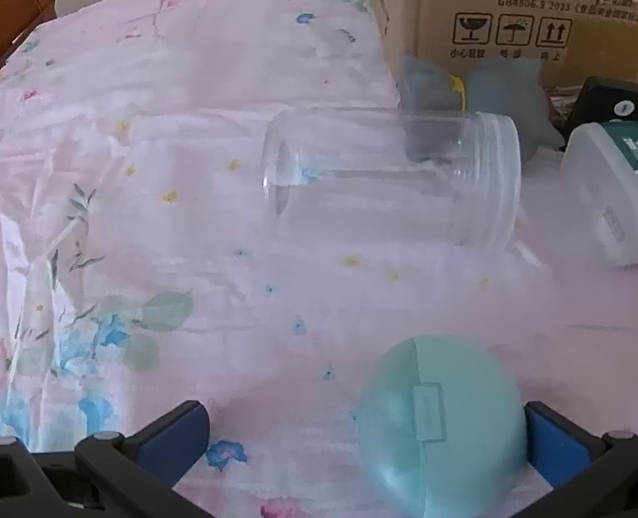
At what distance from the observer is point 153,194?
21.4 cm

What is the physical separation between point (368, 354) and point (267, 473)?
0.174 ft

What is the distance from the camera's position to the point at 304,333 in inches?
6.57

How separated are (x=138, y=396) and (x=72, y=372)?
0.105 ft

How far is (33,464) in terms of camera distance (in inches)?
2.89

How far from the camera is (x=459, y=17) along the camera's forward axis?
20.9 centimetres

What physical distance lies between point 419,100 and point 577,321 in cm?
11.0

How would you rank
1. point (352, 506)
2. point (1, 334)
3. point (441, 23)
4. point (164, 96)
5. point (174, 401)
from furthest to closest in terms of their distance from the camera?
point (164, 96) → point (441, 23) → point (1, 334) → point (174, 401) → point (352, 506)

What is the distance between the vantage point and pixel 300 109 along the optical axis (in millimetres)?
245

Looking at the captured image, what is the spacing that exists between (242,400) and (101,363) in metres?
0.06

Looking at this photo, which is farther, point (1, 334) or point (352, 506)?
point (1, 334)

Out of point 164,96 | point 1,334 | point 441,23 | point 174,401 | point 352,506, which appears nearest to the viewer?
point 352,506

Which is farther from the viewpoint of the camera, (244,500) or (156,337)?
(156,337)

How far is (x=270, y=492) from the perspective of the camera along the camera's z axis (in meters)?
0.13

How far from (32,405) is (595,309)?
224mm

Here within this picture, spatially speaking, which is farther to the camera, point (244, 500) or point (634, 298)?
point (634, 298)

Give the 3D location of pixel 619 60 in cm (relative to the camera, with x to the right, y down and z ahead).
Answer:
(17.4, -12.2, 22.1)

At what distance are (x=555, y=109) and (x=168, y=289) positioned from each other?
21.2 cm

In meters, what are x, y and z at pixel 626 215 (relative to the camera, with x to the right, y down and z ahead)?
(0.117, -0.019, 0.153)

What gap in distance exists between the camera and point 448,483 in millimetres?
108

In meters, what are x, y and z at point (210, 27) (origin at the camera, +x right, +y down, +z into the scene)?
(-0.085, -0.176, 0.323)

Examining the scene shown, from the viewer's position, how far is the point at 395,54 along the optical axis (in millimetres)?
236

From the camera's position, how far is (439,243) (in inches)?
7.28
